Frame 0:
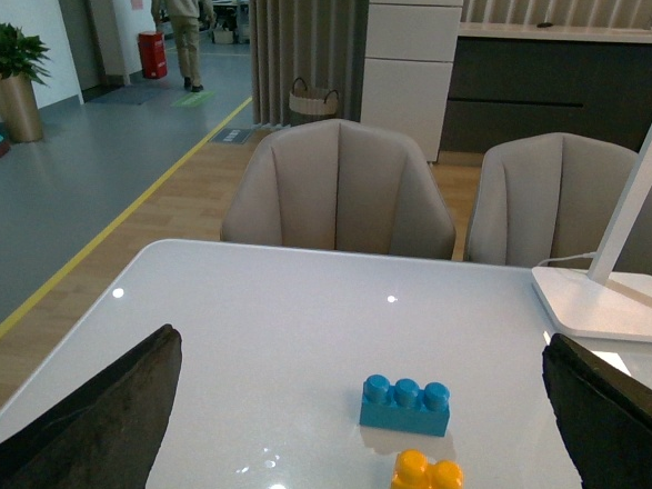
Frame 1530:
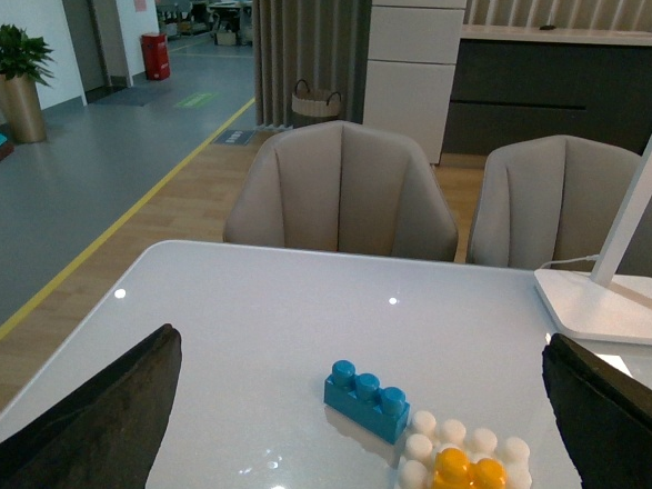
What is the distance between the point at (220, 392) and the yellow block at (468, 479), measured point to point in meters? 0.301 m
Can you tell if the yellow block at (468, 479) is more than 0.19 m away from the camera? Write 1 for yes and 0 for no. 1
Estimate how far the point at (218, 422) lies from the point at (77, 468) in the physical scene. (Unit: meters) 0.484 m
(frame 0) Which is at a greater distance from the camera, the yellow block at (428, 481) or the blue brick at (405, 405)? the blue brick
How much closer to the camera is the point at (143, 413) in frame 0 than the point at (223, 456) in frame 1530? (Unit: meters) 0.387 m
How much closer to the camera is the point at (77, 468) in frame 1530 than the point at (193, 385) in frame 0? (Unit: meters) 0.490 m
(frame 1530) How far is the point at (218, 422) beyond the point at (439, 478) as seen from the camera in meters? 0.114 m
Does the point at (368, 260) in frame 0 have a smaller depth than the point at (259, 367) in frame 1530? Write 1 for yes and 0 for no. 0
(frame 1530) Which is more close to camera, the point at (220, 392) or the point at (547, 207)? the point at (220, 392)
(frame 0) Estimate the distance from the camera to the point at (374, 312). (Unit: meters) 0.701 m
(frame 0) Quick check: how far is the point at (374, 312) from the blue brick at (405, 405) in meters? 0.239 m
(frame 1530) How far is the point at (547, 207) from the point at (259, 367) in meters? 0.669 m
